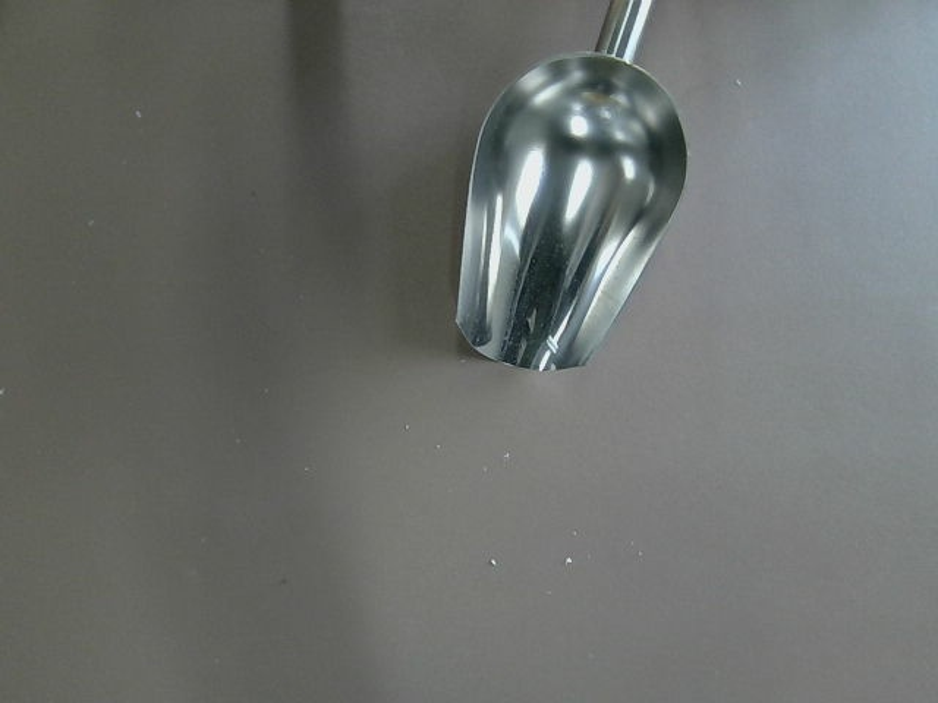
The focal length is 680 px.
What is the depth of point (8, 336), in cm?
32.4
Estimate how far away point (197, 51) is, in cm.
32.7
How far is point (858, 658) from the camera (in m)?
0.370
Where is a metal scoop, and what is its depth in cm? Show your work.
Location: (581, 153)
Edges: (545, 369), (602, 28)
Span in the image = √((602 − 545)² + (369 − 28)²) = 346 px
Physical span ≈ 15.8 cm
Depth = focal length × physical span / span in the image = 680 × 15.8 / 346 = 31.1 cm
